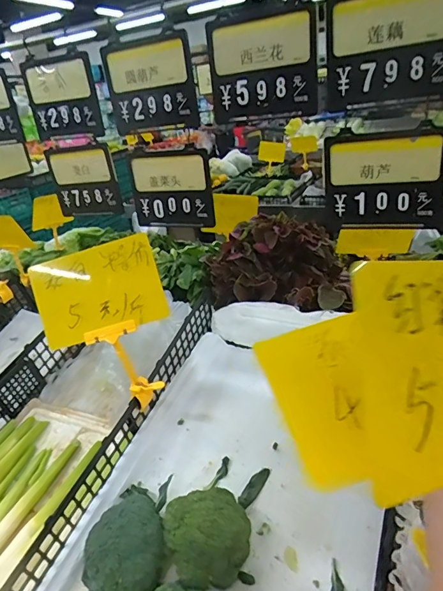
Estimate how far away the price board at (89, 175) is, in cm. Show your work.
Endpoints: (74, 146), (91, 215)
True size ≈ 20.1 cm
Size in pixels = √((91 − 74)² + (215 − 146)²) = 71 px
Focal length ≈ 410 px
Depth = focal length × true size ÷ size in pixels = 410 × 20.1 ÷ 71 = 116.1 cm
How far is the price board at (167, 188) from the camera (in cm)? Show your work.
Endpoints: (133, 188), (211, 188)
True size ≈ 20.0 cm
Size in pixels = 211 − 133 = 78 px
Depth = focal length × true size ÷ size in pixels = 410 × 20.0 ÷ 78 = 105.1 cm
